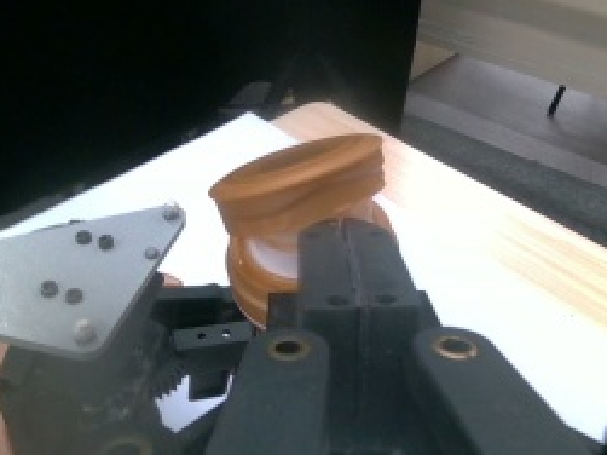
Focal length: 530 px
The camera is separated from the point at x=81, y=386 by 16.6 centimetres.
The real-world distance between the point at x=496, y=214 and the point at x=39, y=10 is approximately 71.1 centimetres.
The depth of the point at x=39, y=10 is 77.3 centimetres.
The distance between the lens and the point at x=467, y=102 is 179.8 centimetres.
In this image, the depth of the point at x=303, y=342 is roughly 7.3 centimetres.
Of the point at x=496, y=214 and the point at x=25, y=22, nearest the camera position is the point at x=496, y=214.
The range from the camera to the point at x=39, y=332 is 13.2 centimetres.
